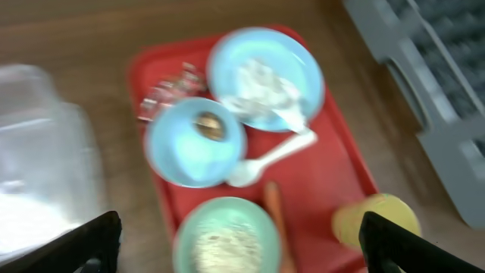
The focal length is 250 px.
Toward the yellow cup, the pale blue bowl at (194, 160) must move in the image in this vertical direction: down.
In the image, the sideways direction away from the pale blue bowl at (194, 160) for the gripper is right.
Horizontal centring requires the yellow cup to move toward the left.
